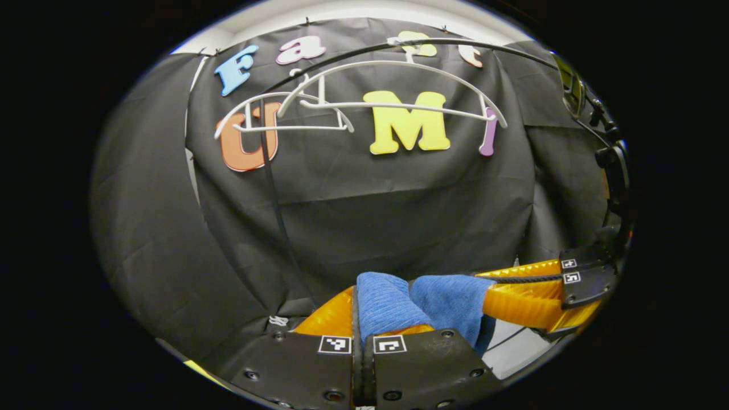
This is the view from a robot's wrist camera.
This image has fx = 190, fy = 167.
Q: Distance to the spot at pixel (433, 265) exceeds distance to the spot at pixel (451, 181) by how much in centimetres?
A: Approximately 16.8 cm.
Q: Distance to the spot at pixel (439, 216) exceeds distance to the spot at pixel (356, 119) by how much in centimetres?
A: Approximately 16.8 cm.
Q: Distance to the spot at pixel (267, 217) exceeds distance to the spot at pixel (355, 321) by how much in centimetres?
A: Approximately 59.9 cm.
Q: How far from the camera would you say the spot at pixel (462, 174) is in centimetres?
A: I'd say 70.6 cm.
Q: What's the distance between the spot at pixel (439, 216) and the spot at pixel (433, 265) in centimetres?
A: Roughly 32.4 cm.
